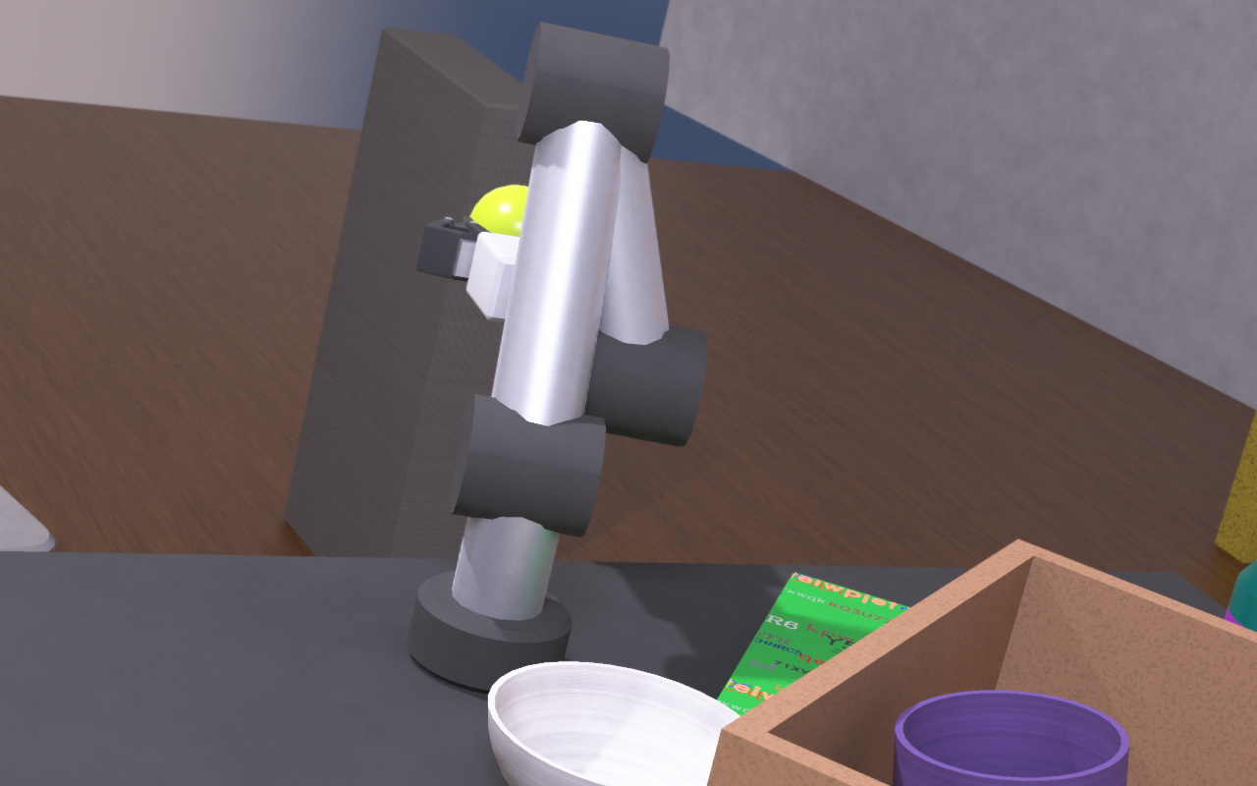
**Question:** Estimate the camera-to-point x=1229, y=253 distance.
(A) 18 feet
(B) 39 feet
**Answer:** (A)

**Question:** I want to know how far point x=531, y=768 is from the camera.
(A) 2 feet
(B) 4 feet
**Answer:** (B)

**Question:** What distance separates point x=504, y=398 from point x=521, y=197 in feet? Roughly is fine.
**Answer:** 1 foot

